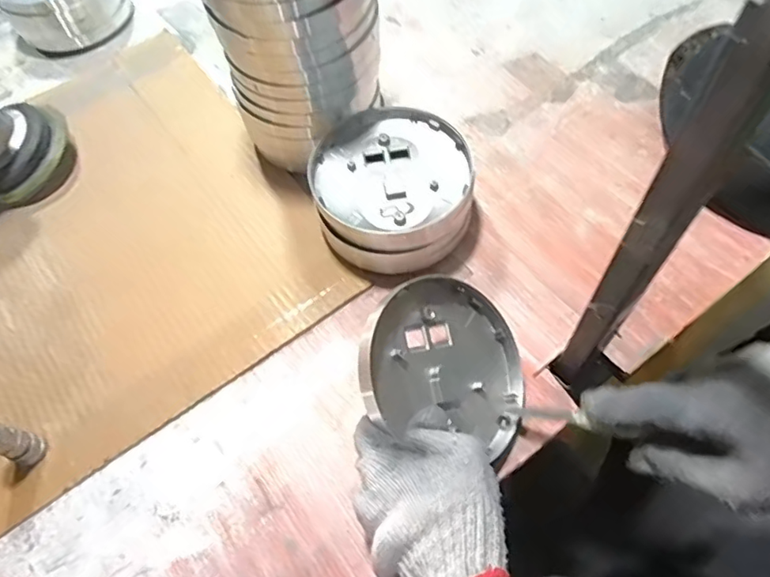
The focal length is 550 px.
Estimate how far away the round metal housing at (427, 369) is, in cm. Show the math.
Endpoints: (400, 285), (498, 469)
Real span ≈ 15.3 cm
Span in the image = √((498 − 400)² + (469 − 285)²) = 208 px
Depth = focal length × real span / span in the image = 550 × 15.3 / 208 = 40.5 cm
